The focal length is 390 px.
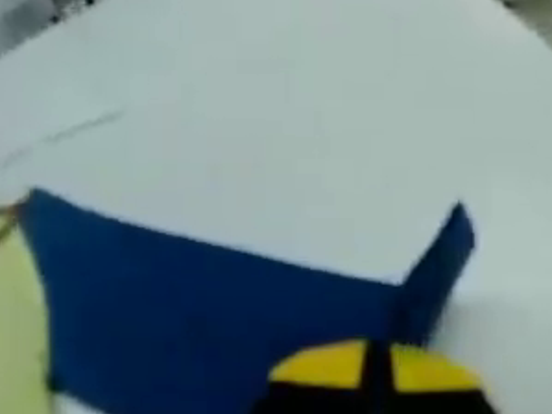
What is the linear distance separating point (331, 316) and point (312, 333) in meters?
0.01

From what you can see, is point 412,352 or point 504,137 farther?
point 504,137

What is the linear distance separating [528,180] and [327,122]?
163 mm

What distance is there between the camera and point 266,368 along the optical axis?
0.660 ft

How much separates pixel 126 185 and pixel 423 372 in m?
0.30

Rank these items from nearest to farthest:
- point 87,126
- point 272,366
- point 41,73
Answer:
1. point 272,366
2. point 87,126
3. point 41,73

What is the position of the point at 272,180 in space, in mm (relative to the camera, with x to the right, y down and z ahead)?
(-3, -19, 286)

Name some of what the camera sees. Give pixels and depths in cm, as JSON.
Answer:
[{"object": "blue sleeve", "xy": [226, 315], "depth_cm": 22.9}]

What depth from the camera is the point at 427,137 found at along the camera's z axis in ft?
0.88

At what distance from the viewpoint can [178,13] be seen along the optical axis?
1.934 ft

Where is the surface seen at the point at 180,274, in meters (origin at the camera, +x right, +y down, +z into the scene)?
(-0.066, 0.046, 0.257)

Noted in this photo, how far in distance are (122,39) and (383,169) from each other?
54.0 cm

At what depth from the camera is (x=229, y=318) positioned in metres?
0.23

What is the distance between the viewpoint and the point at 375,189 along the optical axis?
25.4 cm

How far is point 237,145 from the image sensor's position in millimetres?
322

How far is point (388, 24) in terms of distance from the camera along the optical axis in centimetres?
38.6

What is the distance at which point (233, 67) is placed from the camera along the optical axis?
1.337 feet

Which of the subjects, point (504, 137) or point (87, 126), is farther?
point (87, 126)
